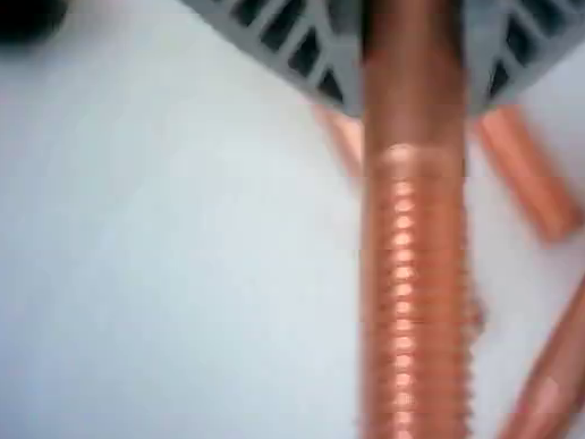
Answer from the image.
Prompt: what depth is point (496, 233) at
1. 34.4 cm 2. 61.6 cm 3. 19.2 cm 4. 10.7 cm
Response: 3

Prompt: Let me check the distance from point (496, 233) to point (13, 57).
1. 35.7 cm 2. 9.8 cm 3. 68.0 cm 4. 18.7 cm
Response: 4

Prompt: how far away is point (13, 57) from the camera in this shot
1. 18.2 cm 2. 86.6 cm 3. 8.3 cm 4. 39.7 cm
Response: 1

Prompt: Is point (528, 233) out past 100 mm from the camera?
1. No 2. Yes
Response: 2

